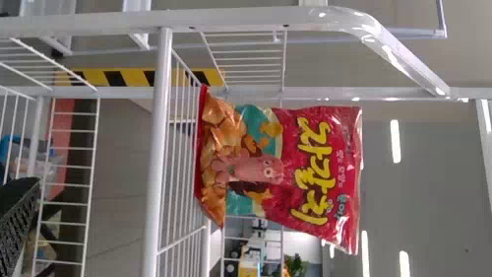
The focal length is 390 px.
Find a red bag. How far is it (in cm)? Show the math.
Location: (281, 166)
Edge pixels: (197, 160), (358, 181)
Size in the image = sqrt((358 - 197)^2 + (181 - 160)^2) = 162 px
Real size: about 19.9 cm
Distance from the camera = focal length * real size / size in the image = 390 * 19.9 / 162 = 47.9 cm
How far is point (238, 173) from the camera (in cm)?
45.7
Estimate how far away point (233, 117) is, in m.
0.475
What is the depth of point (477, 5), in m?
1.497
